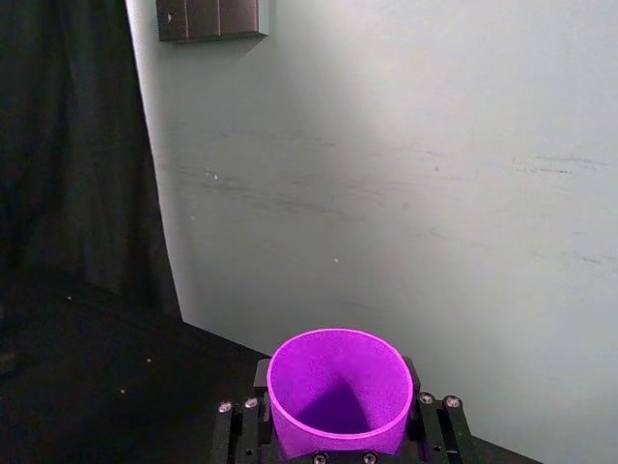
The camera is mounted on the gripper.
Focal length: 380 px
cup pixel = x=338, y=386
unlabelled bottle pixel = not in this picture
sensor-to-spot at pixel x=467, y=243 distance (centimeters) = 65.9
